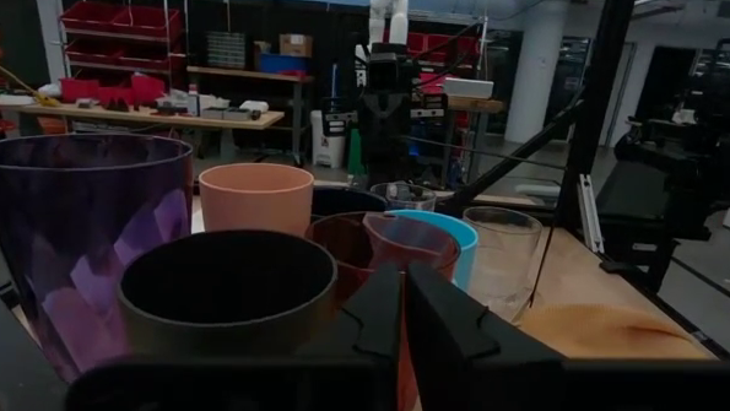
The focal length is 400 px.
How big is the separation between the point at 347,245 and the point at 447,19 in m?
5.68

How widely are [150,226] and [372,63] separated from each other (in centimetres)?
46.6

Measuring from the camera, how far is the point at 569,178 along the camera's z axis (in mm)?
753

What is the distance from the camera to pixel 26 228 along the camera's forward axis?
16.3cm

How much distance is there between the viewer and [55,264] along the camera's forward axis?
0.17 m

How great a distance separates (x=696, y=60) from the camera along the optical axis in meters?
4.90

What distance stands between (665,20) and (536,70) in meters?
1.61

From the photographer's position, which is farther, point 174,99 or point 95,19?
point 95,19

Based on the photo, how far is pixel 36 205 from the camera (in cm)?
16.0

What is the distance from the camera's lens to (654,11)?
4811mm

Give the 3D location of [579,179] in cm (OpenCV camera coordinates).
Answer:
(40.7, -4.9, 74.2)

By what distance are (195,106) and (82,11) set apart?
345.7 cm

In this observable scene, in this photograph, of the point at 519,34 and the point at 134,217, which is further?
the point at 519,34

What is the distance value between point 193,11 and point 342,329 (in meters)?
5.91

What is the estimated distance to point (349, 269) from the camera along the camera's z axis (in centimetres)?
19.2

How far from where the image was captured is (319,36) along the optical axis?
5.25 meters

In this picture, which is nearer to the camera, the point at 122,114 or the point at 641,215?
the point at 641,215

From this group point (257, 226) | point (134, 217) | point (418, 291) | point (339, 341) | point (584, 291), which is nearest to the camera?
point (339, 341)

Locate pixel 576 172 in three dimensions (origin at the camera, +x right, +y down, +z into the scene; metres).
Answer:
(0.400, -0.063, 0.743)

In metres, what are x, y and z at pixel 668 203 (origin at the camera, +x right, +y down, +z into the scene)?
(0.622, -0.005, 0.795)

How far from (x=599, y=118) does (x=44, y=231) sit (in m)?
0.80

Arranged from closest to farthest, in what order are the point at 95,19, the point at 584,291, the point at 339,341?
1. the point at 339,341
2. the point at 584,291
3. the point at 95,19

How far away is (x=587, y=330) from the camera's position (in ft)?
1.29
